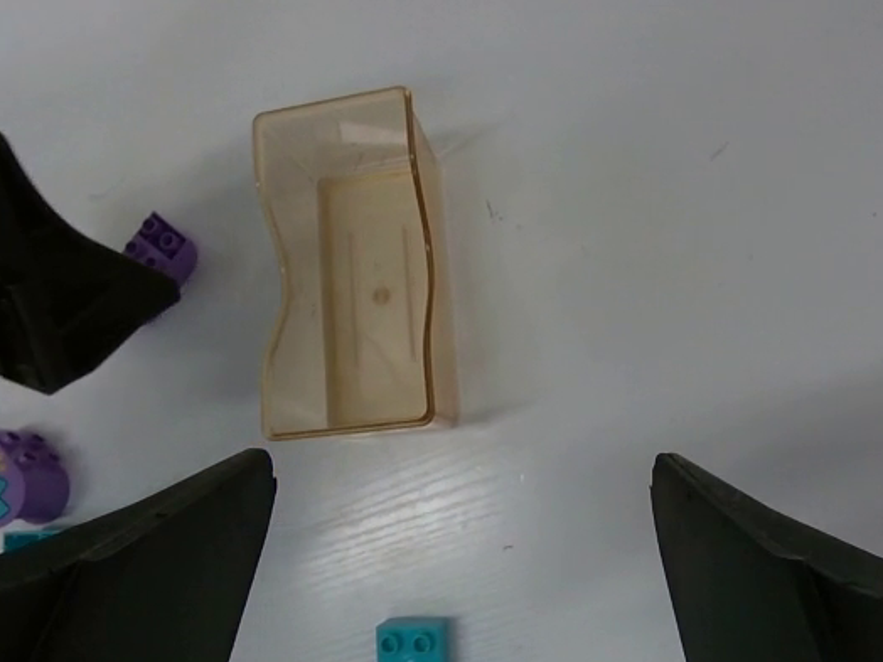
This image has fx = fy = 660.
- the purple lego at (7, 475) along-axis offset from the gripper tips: 11 cm
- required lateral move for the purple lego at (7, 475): Left
